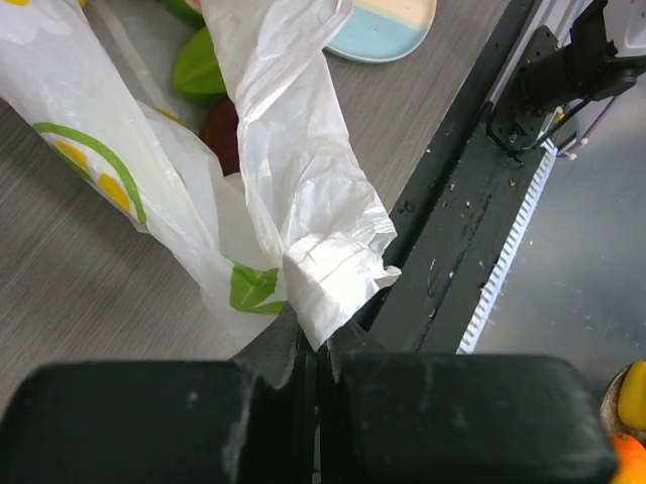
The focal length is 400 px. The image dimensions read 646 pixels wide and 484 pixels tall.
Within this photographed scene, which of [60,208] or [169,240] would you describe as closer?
[169,240]

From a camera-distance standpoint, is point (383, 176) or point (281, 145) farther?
point (383, 176)

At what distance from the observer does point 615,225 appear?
0.565 metres

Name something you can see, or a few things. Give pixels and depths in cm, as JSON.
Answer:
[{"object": "apple", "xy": [220, 125], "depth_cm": 29.3}]

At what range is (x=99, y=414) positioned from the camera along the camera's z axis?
0.031 m

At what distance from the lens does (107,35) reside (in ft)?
1.013

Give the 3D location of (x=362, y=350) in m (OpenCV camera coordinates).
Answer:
(0.008, 0.023, 0.085)

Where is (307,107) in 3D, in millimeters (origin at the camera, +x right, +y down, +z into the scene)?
(-9, -73, 212)

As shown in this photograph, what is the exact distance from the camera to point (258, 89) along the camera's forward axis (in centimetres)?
20.3

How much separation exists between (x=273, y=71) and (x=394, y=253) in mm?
258

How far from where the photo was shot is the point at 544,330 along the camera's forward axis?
0.487 m

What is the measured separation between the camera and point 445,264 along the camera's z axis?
1.415 feet

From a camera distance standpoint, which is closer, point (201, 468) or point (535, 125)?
point (201, 468)

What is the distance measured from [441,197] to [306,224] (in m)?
0.306

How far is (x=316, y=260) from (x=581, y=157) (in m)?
0.592

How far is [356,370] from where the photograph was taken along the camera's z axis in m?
0.035

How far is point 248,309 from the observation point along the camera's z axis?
18.1 cm

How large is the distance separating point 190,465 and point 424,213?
0.432 m
